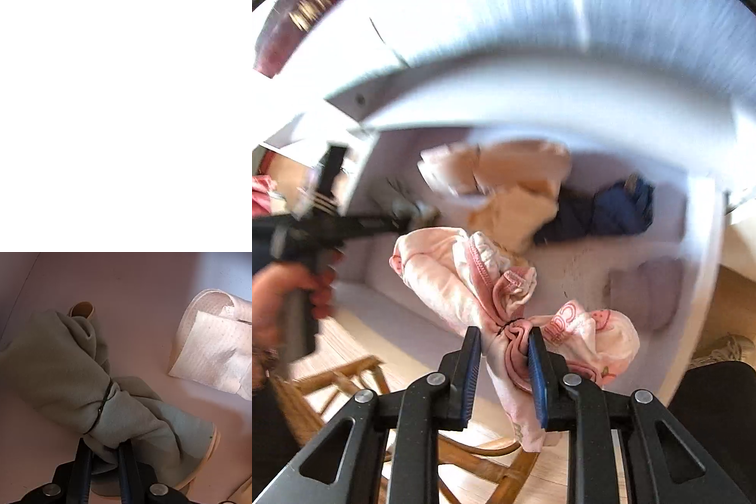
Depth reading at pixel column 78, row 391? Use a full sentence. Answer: The camera's distance to pixel column 78, row 391 comes out to 10.1 cm.
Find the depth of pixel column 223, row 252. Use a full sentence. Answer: Relative to the camera, pixel column 223, row 252 sits at a depth of 19.7 cm.
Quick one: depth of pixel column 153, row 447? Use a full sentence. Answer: Pixel column 153, row 447 has a depth from the camera of 10.9 cm.
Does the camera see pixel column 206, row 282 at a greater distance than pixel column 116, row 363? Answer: yep
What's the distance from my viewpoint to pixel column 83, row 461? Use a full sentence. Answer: Pixel column 83, row 461 has a depth from the camera of 8.9 cm.
